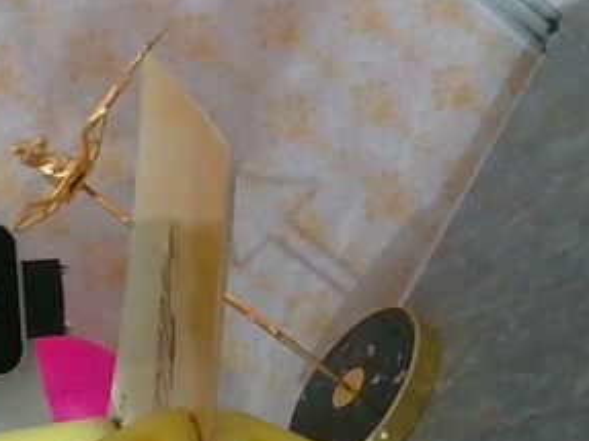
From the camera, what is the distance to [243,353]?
747 millimetres

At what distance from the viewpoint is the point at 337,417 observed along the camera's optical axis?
2.071ft

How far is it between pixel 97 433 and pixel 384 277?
0.661m

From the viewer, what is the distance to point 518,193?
26.19 inches

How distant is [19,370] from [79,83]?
52.8 centimetres

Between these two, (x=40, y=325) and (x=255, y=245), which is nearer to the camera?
(x=40, y=325)

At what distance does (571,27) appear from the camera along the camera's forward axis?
0.778m

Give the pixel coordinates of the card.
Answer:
(171, 255)

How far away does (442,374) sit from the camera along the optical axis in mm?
593

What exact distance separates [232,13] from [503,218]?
1.038ft

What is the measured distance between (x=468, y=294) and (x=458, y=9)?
14.31 inches

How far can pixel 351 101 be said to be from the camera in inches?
31.72

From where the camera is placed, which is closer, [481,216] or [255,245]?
[481,216]

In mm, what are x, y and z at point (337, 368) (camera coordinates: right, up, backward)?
(34, -121, -685)

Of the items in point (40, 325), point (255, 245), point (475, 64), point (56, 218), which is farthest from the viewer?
point (475, 64)

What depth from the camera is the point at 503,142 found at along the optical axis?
74.3 centimetres

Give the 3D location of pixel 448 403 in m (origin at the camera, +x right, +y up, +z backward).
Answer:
(0.102, -0.121, -0.564)

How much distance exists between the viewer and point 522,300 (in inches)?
22.49
